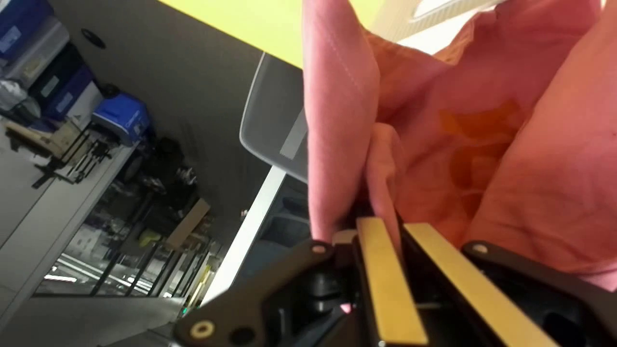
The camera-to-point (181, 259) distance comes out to twenty-one feet.
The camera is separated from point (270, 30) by two feet.
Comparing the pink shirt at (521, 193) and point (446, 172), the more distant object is point (446, 172).
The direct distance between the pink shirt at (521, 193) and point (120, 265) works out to twenty-two feet.
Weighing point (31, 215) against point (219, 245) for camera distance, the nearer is point (31, 215).
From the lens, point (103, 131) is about seventeen feet away.
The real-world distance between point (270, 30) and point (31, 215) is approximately nineteen feet.
